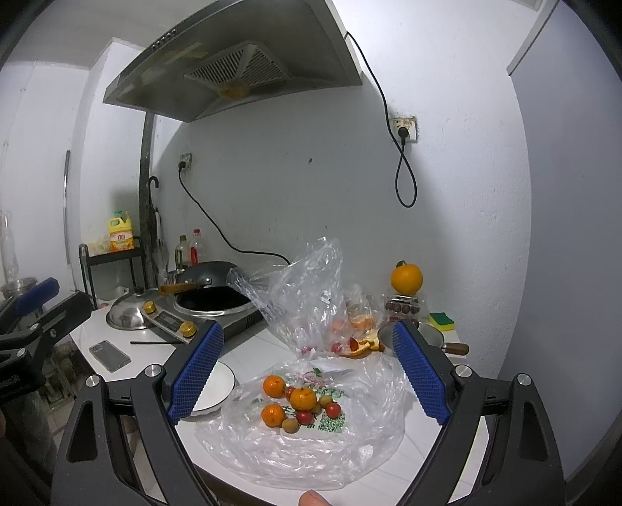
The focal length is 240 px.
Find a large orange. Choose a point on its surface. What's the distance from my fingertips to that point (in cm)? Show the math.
Where the fingertips would meet: pixel (309, 320), depth ≈ 12.9 cm
Large orange: pixel (406, 276), depth ≈ 62.5 cm
Ahead = object depth - fingertip depth = 62.5 - 12.9 = 49.6 cm
Right of the fingertips ≈ 27.5 cm
Down from the fingertips ≈ 2.6 cm
Straight-line distance = √(ahead² + right² + down²) = √(49.6² + 27.5² + 2.6²) = 56.8 cm
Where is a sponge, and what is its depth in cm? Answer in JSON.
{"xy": [441, 319], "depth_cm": 66.8}
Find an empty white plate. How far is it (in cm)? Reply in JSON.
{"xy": [218, 387], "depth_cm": 41.3}
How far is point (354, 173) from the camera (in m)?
0.77
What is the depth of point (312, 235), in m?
0.85
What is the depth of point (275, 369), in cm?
45.7
